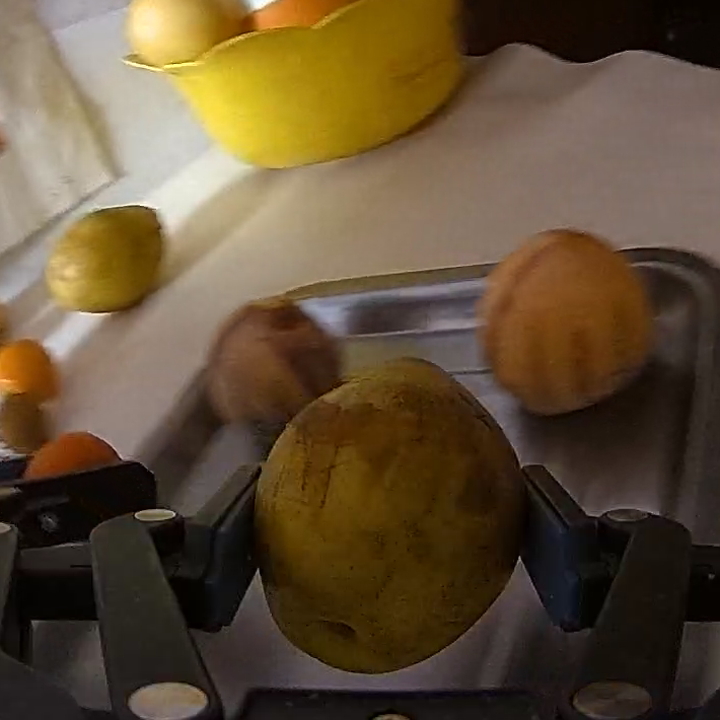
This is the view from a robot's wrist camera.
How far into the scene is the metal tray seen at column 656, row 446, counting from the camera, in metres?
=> ~0.195m
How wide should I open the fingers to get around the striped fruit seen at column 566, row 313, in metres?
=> ~0.048m
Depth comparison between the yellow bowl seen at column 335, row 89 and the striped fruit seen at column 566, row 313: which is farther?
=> The yellow bowl
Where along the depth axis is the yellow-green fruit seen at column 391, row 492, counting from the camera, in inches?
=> ~4.3in
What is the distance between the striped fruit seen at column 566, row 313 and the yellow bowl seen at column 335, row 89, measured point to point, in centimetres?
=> ~23.6cm
